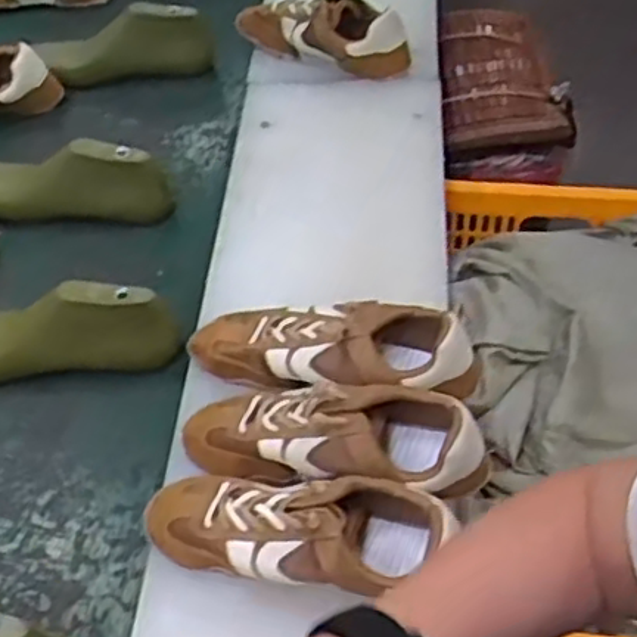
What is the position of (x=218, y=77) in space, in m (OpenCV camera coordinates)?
(-0.143, -0.346, 1.270)

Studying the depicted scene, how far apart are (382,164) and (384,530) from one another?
56.1 centimetres

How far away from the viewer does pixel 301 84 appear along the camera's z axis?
114.2cm

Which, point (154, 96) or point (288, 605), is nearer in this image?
point (288, 605)

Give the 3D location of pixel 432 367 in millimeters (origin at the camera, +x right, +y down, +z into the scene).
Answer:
(94, 41, 718)

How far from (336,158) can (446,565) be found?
2.519 feet

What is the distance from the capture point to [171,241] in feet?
3.47

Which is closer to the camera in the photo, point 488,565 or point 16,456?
point 488,565

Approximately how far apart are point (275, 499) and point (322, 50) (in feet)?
2.29

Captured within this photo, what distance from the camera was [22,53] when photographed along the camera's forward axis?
1.15 meters

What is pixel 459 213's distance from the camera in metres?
1.19

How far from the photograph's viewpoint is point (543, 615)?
0.39 meters

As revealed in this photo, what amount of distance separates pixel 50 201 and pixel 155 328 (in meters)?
0.27

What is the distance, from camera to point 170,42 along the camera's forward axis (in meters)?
1.22

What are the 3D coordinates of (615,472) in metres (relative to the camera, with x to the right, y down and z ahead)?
(0.144, 0.075, 0.418)

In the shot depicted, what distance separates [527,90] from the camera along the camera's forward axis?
4.548 ft

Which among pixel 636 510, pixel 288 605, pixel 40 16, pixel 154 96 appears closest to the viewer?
pixel 636 510

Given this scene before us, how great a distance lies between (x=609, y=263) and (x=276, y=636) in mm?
645

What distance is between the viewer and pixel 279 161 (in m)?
1.08

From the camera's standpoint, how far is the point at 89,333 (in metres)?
0.85

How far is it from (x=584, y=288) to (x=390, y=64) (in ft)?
1.25

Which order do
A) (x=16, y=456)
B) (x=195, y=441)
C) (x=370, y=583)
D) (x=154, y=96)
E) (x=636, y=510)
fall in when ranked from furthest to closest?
(x=154, y=96), (x=16, y=456), (x=195, y=441), (x=370, y=583), (x=636, y=510)

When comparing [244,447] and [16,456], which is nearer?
[244,447]
